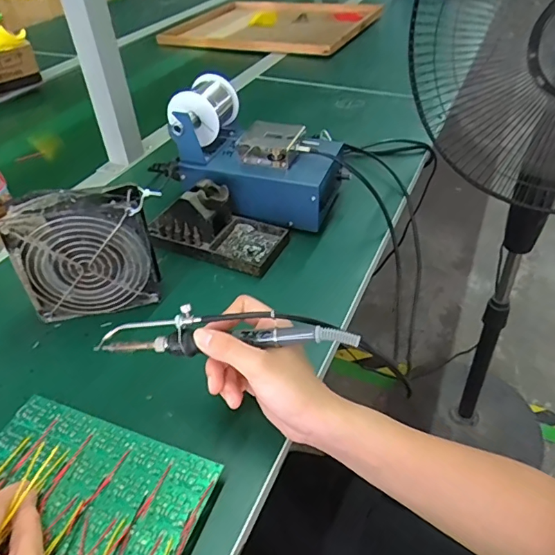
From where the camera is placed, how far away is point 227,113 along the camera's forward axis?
0.63 metres

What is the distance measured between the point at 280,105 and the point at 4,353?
2.223 ft

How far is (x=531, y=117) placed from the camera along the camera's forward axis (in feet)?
1.96

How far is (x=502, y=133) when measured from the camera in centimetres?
62.5

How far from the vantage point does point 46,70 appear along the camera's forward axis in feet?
3.54

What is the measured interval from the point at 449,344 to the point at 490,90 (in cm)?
96.3

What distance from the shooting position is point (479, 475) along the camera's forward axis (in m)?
0.34

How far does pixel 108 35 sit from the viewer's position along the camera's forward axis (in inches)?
24.68

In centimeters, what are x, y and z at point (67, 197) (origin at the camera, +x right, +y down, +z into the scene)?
(-18.9, -7.2, 43.3)

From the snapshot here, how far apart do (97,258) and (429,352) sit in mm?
1150

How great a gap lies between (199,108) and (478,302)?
4.228ft

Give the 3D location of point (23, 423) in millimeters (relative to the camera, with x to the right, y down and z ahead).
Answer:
(-200, 115, 379)

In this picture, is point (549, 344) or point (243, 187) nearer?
point (243, 187)

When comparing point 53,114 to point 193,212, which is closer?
point 193,212

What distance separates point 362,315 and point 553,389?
1.871ft

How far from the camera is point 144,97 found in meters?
1.10

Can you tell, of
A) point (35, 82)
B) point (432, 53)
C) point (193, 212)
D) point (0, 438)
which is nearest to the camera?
point (0, 438)

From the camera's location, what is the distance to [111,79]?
65.7 centimetres

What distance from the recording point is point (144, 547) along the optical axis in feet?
1.01

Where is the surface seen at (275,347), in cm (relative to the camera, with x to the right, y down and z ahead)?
(-0.1, 5.2, 35.9)

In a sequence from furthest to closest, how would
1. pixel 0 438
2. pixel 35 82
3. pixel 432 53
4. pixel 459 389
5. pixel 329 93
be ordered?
pixel 459 389, pixel 35 82, pixel 329 93, pixel 432 53, pixel 0 438

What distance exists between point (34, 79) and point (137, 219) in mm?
801

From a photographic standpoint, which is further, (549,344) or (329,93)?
(549,344)
